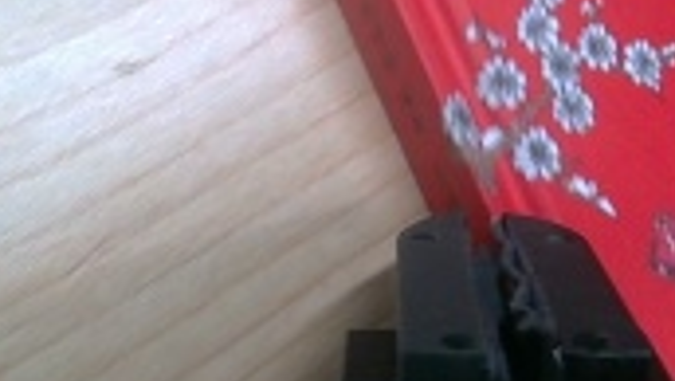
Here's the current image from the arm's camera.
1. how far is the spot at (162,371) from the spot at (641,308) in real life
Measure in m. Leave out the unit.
0.056
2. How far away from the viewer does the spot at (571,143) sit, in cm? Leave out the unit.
10.2
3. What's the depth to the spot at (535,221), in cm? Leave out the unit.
9.3
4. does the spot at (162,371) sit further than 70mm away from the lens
Yes.
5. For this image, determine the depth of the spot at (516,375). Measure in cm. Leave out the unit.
7.9
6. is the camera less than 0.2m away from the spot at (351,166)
Yes.
